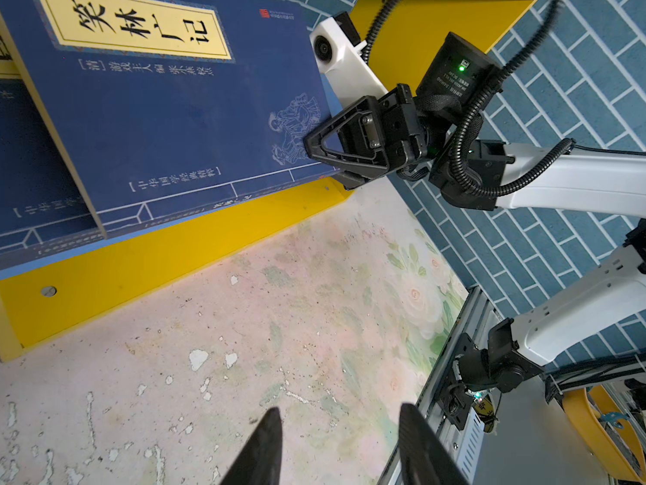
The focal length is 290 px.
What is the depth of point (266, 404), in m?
0.337
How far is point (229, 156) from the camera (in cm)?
19.2
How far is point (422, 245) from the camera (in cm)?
73.2
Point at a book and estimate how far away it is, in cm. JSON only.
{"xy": [170, 74], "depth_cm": 17.1}
